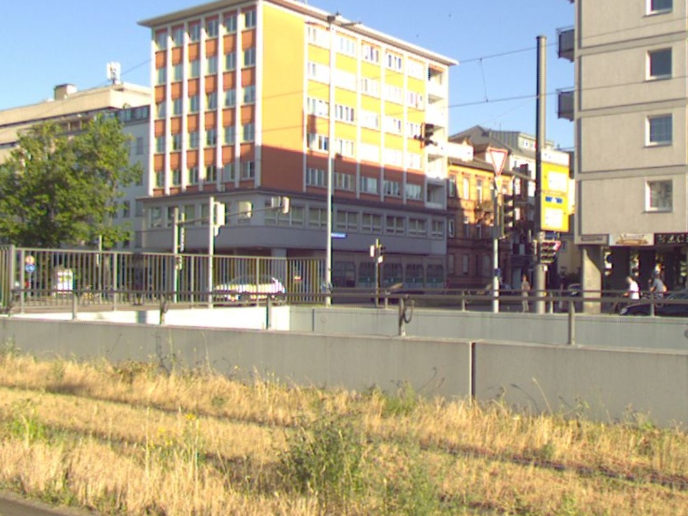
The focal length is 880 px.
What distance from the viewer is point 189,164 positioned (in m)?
71.0

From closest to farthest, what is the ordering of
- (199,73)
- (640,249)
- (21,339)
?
(21,339), (640,249), (199,73)

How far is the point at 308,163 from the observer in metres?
70.6

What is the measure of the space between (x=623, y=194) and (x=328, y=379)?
3126 cm

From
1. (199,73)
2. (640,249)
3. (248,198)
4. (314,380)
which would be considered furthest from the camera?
(199,73)

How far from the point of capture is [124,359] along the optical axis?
483 inches

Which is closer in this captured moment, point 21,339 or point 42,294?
point 21,339

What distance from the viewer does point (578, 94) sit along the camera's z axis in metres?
40.0

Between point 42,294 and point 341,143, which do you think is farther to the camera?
point 341,143

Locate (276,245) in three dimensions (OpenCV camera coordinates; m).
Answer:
(-5.12, -0.98, 66.99)

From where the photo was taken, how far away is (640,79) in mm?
38096

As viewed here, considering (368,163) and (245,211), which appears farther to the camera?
(368,163)

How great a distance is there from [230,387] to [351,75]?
67128mm

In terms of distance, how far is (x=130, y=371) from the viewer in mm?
12063

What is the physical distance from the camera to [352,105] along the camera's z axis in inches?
2953

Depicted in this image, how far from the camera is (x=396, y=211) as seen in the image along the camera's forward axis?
3112 inches

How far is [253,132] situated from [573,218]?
1265 inches

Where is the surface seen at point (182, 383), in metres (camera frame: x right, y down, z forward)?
(-1.99, 1.50, 10.93)

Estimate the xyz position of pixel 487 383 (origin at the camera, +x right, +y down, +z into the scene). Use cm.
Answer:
(144, 121, 876)

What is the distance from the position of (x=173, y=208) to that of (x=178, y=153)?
4474mm

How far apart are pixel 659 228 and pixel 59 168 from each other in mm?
54960

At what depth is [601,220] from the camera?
39.1m

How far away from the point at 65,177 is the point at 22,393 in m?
71.4
